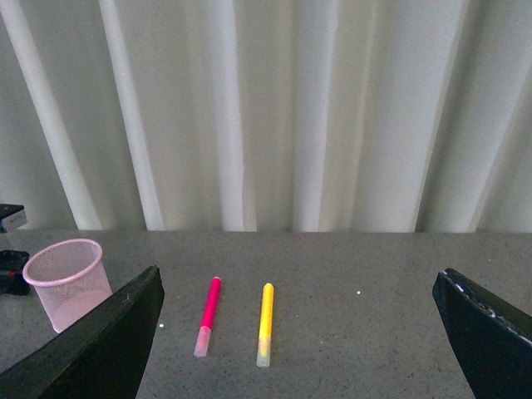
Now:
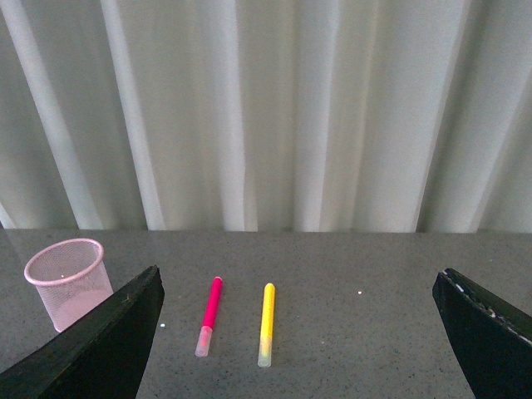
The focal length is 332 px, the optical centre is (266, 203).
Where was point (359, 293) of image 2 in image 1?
[358, 292]
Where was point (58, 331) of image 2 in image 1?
[57, 331]
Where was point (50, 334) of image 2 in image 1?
[49, 335]
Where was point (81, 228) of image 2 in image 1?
[80, 228]
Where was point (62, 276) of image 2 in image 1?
[61, 276]
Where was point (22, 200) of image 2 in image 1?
[21, 201]
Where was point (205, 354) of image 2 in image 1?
[204, 354]
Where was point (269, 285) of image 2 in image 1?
[268, 285]
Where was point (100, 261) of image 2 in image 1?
[99, 261]
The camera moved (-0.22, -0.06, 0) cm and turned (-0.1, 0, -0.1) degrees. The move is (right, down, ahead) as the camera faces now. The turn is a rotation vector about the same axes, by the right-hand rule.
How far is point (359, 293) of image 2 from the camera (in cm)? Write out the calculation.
Match in image 1: (358, 292)
Lens distortion: small
Without the rotation = (358, 292) rotated by (0.1, 0, 0.1) degrees = (358, 292)
Parallax in x = 358 - 359 = -1 px, too small to triangulate
Depth ≈ 50.3 cm
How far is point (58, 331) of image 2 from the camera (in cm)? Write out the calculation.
Match in image 1: (57, 331)
Lens distortion: small
Without the rotation = (57, 331) rotated by (0.1, 0, 0.1) degrees = (57, 330)
Parallax in x = 57 - 58 = -1 px, too small to triangulate
Depth ≈ 43.8 cm
